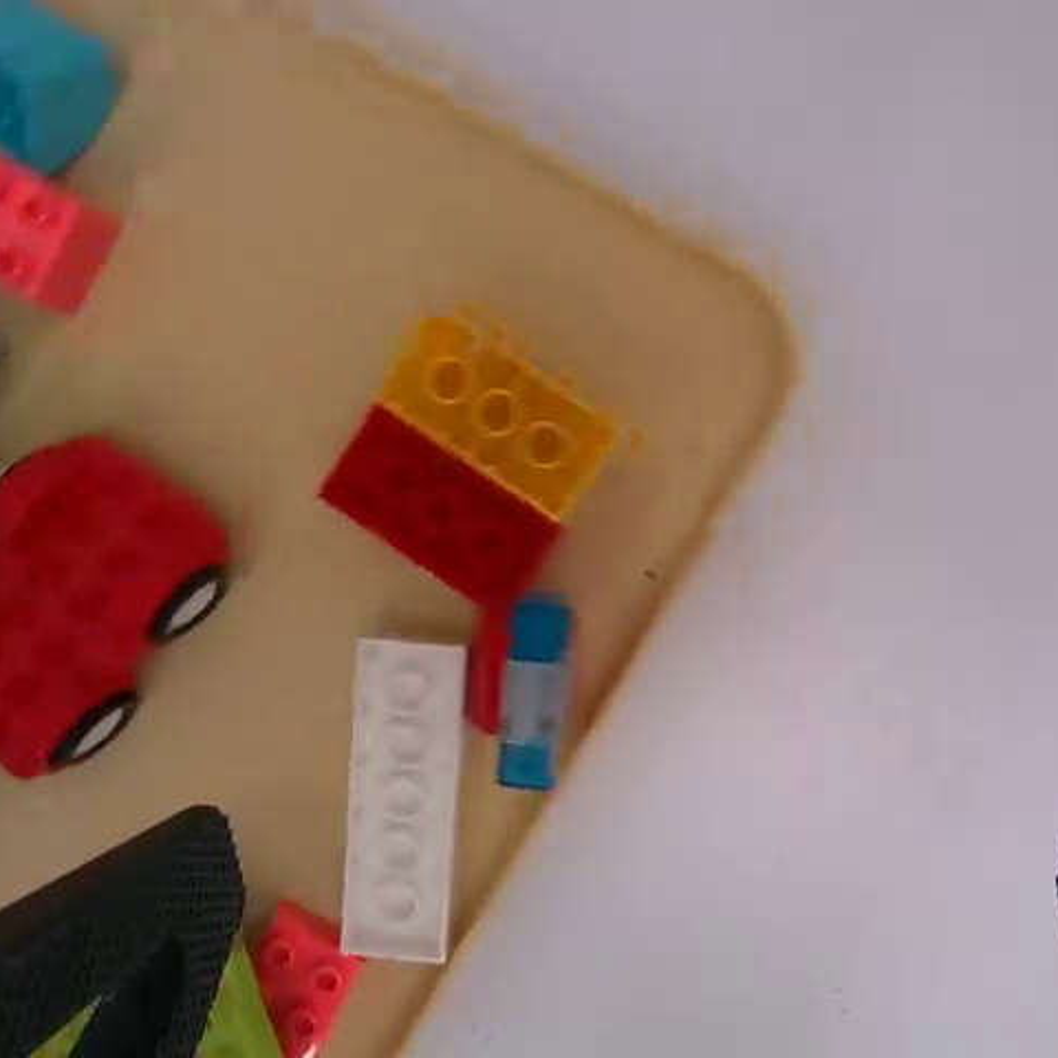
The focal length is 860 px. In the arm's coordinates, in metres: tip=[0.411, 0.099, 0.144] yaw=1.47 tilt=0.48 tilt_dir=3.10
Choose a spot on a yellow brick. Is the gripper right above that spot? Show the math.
Yellow brick: at (503, 413)
Spot straight below the gripper: (668, 662)
Offset right in the image: about -0.047 m
Offset up in the image: about 0.074 m
Image right, in the arm's axes = (cos(yaw), sin(yaw)) = (cos(1.47), sin(1.47)) = (0.101, 0.995)
Image up, in the arm's axes = (-sin(yaw), cos(yaw)) = (-0.995, 0.101)
Move = offset right * image right + offset up * image up = -0.047 * (0.101, 0.995) + 0.074 * (-0.995, 0.101) = (-0.078, -0.039) m
Goal = tip + move = (0.411, 0.099) + (-0.078, -0.039) = (0.333, 0.060) m
Distance to move = sqrt((-0.078)^2 + (-0.039)^2) = 0.087 m
Lined up (within 0.02 m)? 0.087 >= 0.02, so no
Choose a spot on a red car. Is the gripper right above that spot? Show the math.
Red car: at (82, 596)
Spot straight below the gripper: (668, 662)
Offset right in the image: about -0.170 m
Offset up in the image: about 0.022 m
Image right, in the arm's axes = (cos(yaw), sin(yaw)) = (cos(1.47), sin(1.47)) = (0.101, 0.995)
Image up, in the arm's axes = (-sin(yaw), cos(yaw)) = (-0.995, 0.101)
Move = offset right * image right + offset up * image up = -0.170 * (0.101, 0.995) + 0.022 * (-0.995, 0.101) = (-0.039, -0.167) m
Goal = tip + move = (0.411, 0.099) + (-0.039, -0.167) = (0.372, -0.068) m
Distance to move = sqrt((-0.039)^2 + (-0.167)^2) = 0.171 m
Lined up (within 0.02 m)? 0.171 >= 0.02, so no
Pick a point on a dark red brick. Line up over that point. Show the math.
Dark red brick: at (441, 503)
Spot straight below the gripper: (668, 662)
Offset right in the image: about -0.064 m
Offset up in the image: about 0.048 m
Image right, in the arm's axes = (cos(yaw), sin(yaw)) = (cos(1.47), sin(1.47)) = (0.101, 0.995)
Image up, in the arm's axes = (-sin(yaw), cos(yaw)) = (-0.995, 0.101)
Move = offset right * image right + offset up * image up = -0.064 * (0.101, 0.995) + 0.048 * (-0.995, 0.101) = (-0.054, -0.059) m
Goal = tip + move = (0.411, 0.099) + (-0.054, -0.059) = (0.357, 0.040) m
Distance to move = sqrt((-0.054)^2 + (-0.059)^2) = 0.080 m
Lined up before moving (within 0.02 m)? 0.080 >= 0.02, so no
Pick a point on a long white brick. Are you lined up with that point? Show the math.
Long white brick: at (404, 799)
Spot straight below the gripper: (668, 662)
Offset right in the image: about -0.079 m
Offset up in the image: about -0.039 m
Image right, in the arm's axes = (cos(yaw), sin(yaw)) = (cos(1.47), sin(1.47)) = (0.101, 0.995)
Image up, in the arm's axes = (-sin(yaw), cos(yaw)) = (-0.995, 0.101)
Move = offset right * image right + offset up * image up = -0.079 * (0.101, 0.995) + (-0.039) * (-0.995, 0.101) = (0.031, -0.083) m
Goal = tip + move = (0.411, 0.099) + (0.031, -0.083) = (0.442, 0.016) m
Distance to move = sqrt(0.031^2 + (-0.083)^2) = 0.089 m
Lined up (within 0.02 m)? 0.089 >= 0.02, so no
